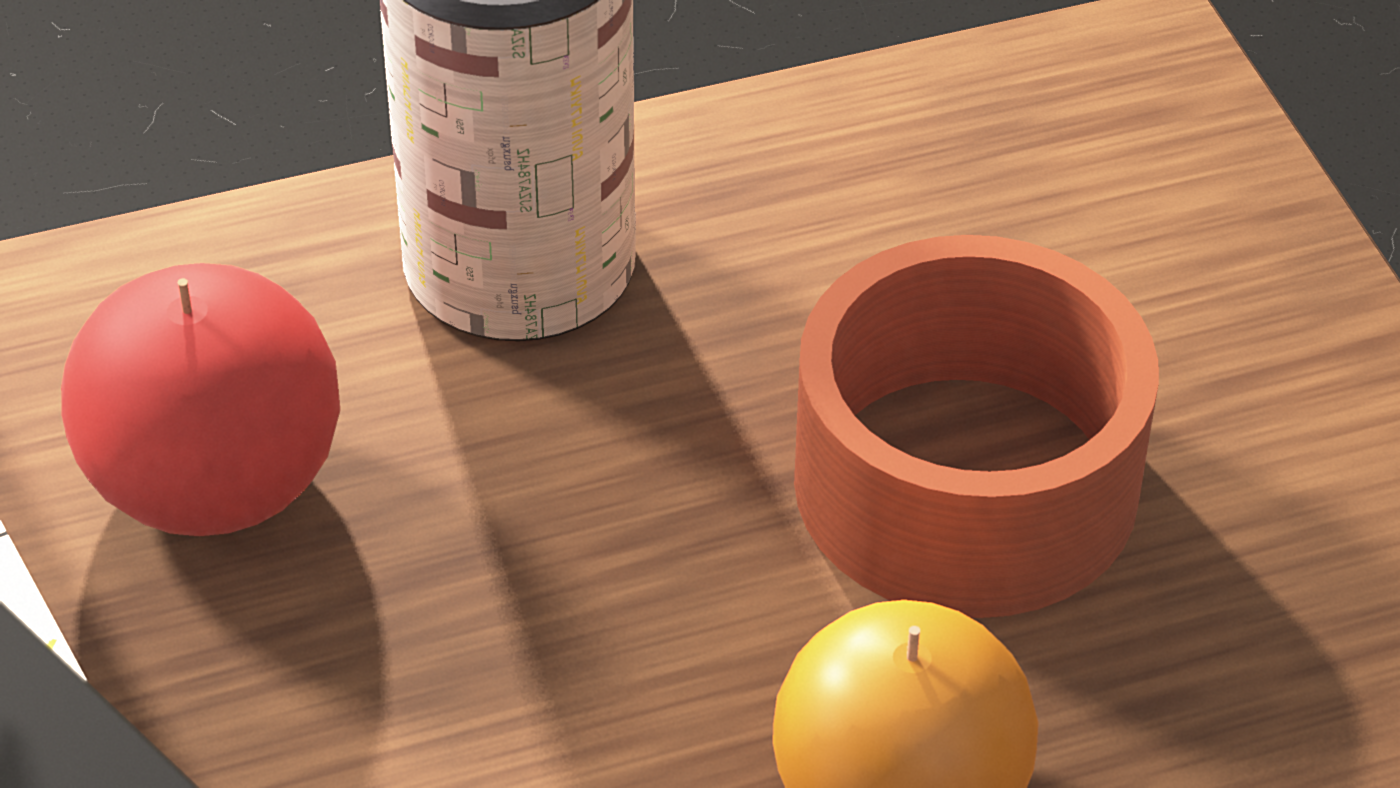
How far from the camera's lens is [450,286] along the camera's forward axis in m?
0.87

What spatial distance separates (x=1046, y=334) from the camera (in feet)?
2.79

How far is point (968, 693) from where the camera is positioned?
73.0 cm

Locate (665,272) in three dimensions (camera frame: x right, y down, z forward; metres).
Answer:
(-0.010, -0.035, 0.900)

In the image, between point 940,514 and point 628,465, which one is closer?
point 940,514

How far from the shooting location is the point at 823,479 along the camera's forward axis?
81.0cm

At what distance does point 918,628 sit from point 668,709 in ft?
0.31

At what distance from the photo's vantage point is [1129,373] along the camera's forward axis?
0.81 meters

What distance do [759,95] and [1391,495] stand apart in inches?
9.06

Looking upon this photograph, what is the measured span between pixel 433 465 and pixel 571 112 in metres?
0.10

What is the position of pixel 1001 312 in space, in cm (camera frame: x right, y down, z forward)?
(8.1, -2.2, 85.1)

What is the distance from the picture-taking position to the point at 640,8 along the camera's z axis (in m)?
2.03

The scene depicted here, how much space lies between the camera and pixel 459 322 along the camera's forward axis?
34.46 inches

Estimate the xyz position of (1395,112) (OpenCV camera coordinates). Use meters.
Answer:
(0.434, -0.176, 1.971)

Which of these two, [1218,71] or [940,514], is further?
[1218,71]

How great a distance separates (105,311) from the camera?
80.5cm

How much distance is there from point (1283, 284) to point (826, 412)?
0.17 m

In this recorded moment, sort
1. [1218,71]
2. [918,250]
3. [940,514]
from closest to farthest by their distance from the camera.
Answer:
[940,514]
[918,250]
[1218,71]

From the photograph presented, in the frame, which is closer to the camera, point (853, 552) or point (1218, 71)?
point (853, 552)

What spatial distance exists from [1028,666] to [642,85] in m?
1.21

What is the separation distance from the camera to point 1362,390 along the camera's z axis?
34.28 inches

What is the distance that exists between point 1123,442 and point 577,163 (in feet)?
0.53

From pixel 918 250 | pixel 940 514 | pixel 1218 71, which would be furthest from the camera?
pixel 1218 71
